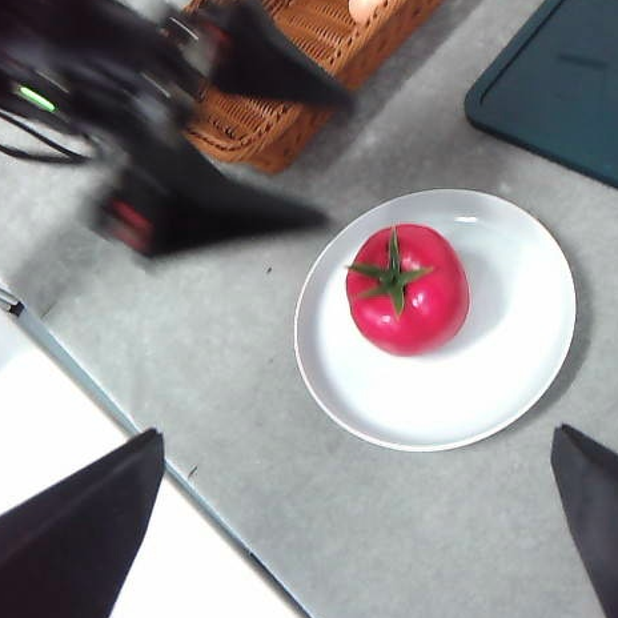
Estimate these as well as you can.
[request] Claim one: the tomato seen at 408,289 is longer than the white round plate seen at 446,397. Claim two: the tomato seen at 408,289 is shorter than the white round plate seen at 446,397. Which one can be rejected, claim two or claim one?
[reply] claim one
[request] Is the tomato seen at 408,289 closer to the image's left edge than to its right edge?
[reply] no
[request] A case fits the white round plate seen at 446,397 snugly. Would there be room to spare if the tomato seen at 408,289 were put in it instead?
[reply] yes
